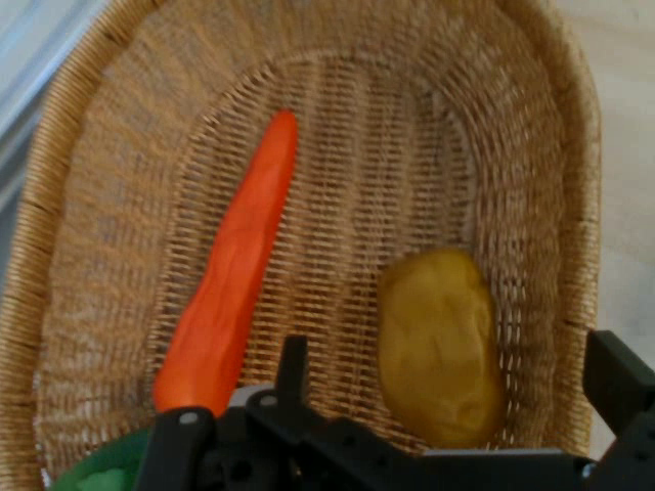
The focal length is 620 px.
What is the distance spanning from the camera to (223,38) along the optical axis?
35.1 centimetres

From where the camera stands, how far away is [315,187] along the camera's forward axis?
34.6 cm

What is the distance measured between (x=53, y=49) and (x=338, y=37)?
7.38 inches

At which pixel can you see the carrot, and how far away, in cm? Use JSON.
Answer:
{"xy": [230, 286], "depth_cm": 31.3}

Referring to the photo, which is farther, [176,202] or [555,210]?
[176,202]

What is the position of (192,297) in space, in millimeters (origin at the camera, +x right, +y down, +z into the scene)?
(-69, 27, 316)

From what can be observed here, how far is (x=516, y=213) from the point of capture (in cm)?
31.1

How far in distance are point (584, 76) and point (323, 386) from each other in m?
0.192

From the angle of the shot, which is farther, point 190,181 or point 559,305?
point 190,181

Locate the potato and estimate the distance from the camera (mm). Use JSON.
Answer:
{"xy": [441, 347], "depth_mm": 272}

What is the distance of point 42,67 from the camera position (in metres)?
0.402

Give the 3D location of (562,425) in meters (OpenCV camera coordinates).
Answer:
(0.093, 0.072, 0.249)

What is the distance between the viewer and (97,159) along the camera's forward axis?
335mm

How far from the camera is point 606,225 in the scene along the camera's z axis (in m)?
0.319

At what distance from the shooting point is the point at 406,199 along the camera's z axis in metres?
0.336

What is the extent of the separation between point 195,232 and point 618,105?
0.239 m

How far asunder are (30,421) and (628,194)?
32.0cm

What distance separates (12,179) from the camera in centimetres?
44.2

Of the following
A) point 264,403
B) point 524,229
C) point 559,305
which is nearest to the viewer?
point 264,403
